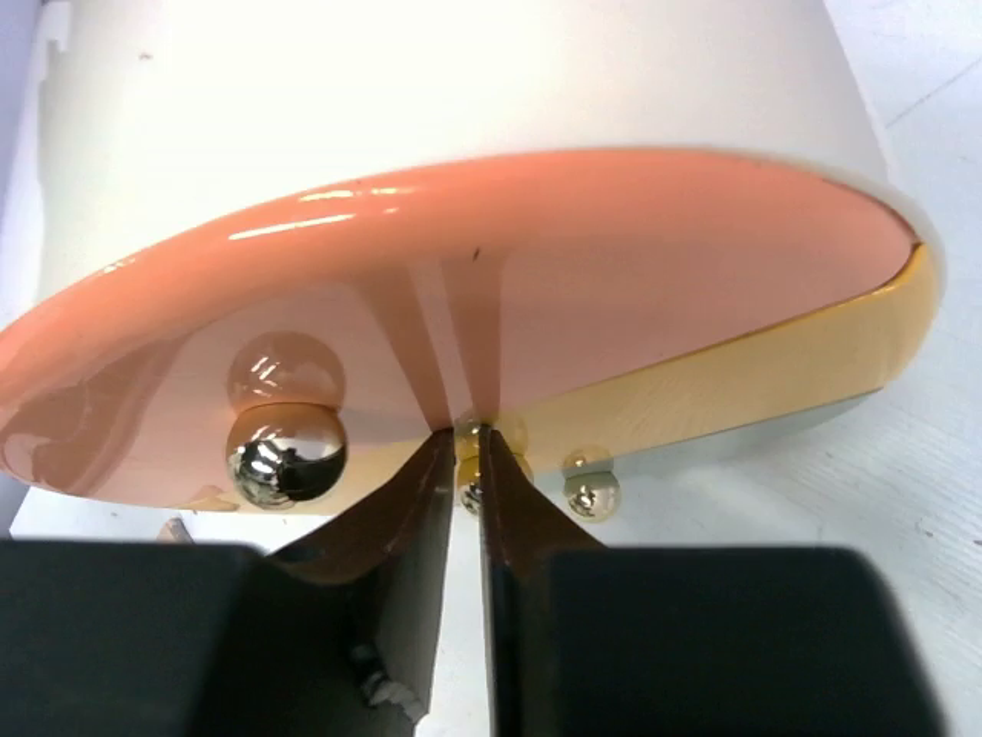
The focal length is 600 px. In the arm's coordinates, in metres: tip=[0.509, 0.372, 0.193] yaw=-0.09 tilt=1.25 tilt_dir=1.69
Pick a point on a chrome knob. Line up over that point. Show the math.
Chrome knob: at (284, 449)
Spot straight below the gripper: (466, 444)
Offset right in the image ~ -0.009 m
Offset up in the image ~ -0.008 m
Image right, in the arm's axes = (cos(yaw), sin(yaw)) = (cos(-0.09), sin(-0.09)) = (0.996, -0.090)
Image up, in the arm's axes = (-sin(yaw), cos(yaw)) = (0.090, 0.996)
Move = offset right * image right + offset up * image up = -0.009 * (0.996, -0.090) + (-0.008) * (0.090, 0.996) = (-0.010, -0.007) m
New position = tip + move = (0.509, 0.372) + (-0.010, -0.007) = (0.499, 0.365) m
Distance to move = sqrt((-0.010)**2 + (-0.007)**2) = 0.012 m
Already lined up (within 0.02 m)? 0.012 < 0.02, so yes
